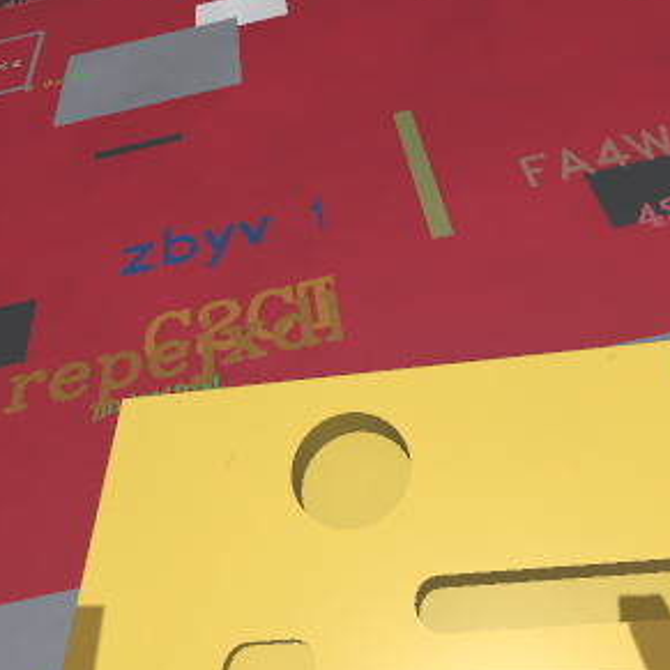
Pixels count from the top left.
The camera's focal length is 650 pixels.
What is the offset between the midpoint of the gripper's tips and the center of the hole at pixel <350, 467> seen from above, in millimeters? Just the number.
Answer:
38
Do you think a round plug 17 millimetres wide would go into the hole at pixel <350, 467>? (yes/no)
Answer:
Yes
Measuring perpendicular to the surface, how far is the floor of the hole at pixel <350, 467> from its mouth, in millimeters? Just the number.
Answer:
12
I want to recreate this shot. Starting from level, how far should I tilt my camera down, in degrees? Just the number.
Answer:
55
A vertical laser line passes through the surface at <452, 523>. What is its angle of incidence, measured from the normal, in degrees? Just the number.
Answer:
0
